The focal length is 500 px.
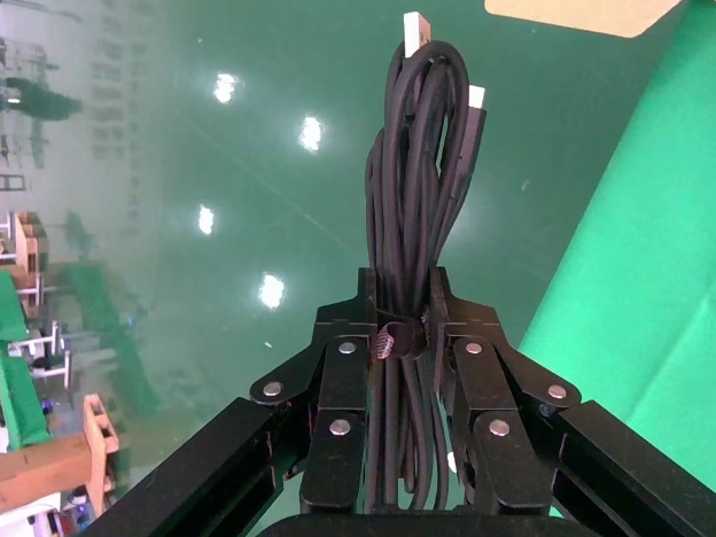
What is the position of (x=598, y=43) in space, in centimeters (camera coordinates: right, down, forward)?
(20.1, -18.9, 41.1)

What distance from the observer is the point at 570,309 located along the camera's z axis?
1.506 ft

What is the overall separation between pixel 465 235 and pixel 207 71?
615 mm

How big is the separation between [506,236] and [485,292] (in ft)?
0.209

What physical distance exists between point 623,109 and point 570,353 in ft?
0.726

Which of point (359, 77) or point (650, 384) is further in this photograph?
point (359, 77)

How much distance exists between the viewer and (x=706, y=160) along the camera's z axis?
36.5 cm

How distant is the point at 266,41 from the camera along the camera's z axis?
74.9cm

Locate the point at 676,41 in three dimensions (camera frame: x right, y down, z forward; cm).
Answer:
(24.2, -17.2, 37.0)

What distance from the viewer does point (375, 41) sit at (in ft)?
1.924

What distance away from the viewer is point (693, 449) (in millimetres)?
394

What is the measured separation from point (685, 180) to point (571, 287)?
12.9cm

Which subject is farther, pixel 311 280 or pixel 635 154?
pixel 311 280

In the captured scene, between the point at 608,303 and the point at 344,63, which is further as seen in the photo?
the point at 344,63

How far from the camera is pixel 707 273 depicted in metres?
0.374

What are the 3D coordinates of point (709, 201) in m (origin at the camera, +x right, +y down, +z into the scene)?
(0.267, -0.051, 0.367)

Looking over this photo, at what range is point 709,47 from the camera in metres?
0.355

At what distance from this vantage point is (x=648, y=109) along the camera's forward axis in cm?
38.9

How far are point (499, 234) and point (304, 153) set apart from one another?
0.335m

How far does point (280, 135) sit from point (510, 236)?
1.341 ft

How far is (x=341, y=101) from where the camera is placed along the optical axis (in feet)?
2.124
